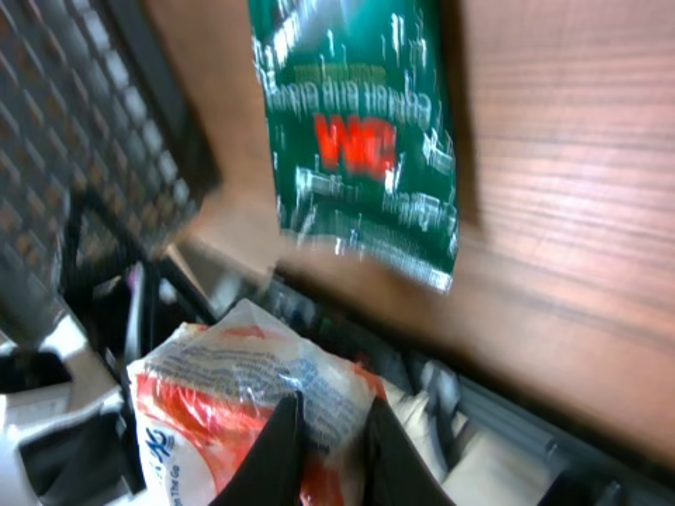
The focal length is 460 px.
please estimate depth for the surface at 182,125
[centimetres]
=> 49.3 centimetres
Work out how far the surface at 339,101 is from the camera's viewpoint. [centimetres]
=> 25.8 centimetres
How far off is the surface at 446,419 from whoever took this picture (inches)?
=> 15.3 inches
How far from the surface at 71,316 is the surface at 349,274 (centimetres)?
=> 22.9 centimetres
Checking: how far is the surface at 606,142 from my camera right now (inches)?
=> 7.0 inches
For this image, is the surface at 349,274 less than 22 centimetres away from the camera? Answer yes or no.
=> No
